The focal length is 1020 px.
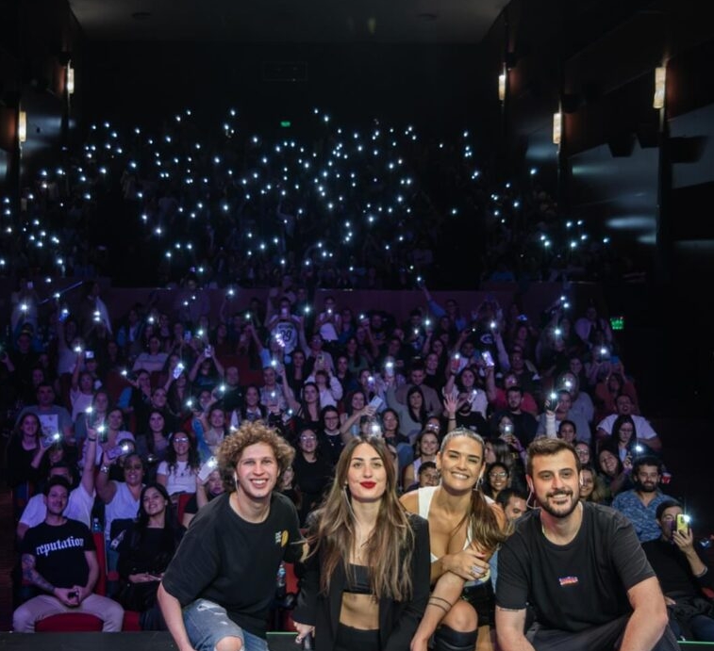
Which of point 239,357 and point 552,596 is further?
point 239,357

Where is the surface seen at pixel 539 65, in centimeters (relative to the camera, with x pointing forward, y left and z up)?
(1647, -291, 416)

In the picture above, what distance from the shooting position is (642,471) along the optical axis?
530 centimetres

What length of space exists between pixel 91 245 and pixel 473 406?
6928 mm

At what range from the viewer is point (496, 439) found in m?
6.05

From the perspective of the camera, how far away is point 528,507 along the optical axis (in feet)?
17.5

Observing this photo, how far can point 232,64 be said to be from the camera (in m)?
21.1

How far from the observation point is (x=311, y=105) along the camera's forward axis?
21.0 m

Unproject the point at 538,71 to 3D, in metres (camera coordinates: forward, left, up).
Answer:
(16.55, -2.91, 4.09)

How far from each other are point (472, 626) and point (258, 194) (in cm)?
1114

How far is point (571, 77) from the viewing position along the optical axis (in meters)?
15.1

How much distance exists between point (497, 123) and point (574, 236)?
18.0ft

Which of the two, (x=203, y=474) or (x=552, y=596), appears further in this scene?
(x=203, y=474)

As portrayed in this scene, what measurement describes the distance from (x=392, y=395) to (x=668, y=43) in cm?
632

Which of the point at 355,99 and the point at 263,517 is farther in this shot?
the point at 355,99

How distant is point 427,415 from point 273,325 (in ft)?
8.65

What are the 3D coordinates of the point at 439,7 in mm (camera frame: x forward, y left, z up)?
(18499, -1472, 5711)

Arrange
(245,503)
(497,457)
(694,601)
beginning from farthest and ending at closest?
(497,457)
(694,601)
(245,503)

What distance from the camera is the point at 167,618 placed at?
331 cm

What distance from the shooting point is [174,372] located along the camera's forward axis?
8342mm

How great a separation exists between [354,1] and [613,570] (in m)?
16.0

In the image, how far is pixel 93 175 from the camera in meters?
15.8

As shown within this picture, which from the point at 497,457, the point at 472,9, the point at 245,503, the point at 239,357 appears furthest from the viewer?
the point at 472,9
